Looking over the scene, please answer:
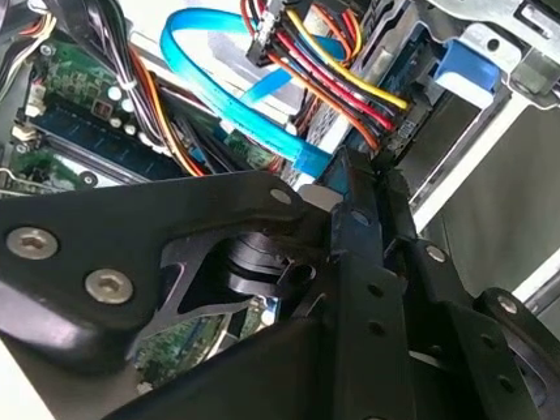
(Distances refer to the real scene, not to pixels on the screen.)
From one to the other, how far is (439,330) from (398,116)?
7.0 centimetres

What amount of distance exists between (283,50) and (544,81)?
76 mm

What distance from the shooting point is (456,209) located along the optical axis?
0.289 meters

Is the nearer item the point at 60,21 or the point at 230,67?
the point at 60,21

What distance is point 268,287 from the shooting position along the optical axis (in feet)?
0.359

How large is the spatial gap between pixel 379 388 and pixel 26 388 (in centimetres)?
4.5

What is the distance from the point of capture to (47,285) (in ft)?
0.226

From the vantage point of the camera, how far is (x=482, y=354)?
0.085 metres

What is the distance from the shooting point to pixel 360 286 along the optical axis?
89mm

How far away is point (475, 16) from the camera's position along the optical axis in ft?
0.394

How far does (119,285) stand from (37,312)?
0.035ft

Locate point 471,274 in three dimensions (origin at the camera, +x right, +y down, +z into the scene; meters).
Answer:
(0.093, 0.031, 0.242)

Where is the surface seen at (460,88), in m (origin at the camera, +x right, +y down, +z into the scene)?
(0.049, -0.033, 0.136)

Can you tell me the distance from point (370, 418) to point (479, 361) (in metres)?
0.029

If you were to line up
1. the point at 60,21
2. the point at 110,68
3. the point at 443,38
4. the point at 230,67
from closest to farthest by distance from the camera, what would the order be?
the point at 443,38 → the point at 60,21 → the point at 110,68 → the point at 230,67

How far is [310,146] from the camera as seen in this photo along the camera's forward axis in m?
0.154

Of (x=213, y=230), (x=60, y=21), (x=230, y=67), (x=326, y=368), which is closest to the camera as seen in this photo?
(x=326, y=368)

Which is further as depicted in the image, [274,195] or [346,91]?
[346,91]

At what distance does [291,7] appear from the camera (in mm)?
145

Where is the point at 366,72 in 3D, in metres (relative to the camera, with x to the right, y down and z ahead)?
(0.027, -0.043, 0.159)

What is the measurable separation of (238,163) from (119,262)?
0.195m

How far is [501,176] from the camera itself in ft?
0.831

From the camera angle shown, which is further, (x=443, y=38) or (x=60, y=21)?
(x=60, y=21)
